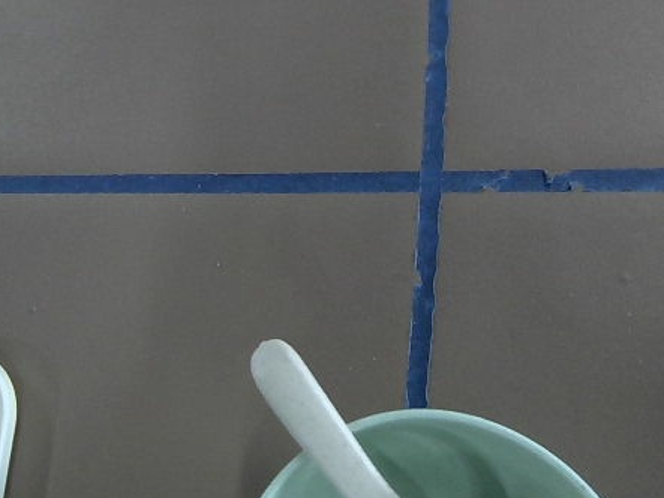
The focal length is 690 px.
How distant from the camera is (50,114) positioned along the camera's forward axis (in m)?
0.38

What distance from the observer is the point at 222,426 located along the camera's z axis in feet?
1.02

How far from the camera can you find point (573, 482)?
0.697 feet

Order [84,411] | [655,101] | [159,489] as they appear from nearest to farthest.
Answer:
[655,101] → [159,489] → [84,411]

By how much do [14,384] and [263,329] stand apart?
13.4 cm

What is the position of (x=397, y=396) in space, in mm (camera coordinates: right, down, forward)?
(28, 62, 291)

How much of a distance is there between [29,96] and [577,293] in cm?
30.7

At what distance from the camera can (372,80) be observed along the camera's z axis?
33.0 centimetres

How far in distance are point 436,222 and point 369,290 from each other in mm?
42

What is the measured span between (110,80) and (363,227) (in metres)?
0.17

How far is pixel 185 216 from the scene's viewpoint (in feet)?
1.12

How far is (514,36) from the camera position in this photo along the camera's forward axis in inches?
12.38

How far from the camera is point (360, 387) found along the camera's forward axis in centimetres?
29.6

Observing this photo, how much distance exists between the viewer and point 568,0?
0.31 metres

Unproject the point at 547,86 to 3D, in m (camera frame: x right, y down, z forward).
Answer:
(0.095, -0.071, 0.304)

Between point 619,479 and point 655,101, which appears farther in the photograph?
point 655,101

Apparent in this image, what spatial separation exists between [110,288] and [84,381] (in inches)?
1.83

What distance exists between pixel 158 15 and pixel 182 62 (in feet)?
0.11

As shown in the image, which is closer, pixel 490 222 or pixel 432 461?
pixel 432 461

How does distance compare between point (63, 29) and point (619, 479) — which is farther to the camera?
point (63, 29)

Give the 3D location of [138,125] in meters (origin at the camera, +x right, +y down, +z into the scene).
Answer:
(-0.101, -0.064, 0.363)

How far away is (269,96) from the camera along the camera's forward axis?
0.34 metres

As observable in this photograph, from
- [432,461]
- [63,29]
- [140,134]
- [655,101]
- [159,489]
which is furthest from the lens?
[63,29]
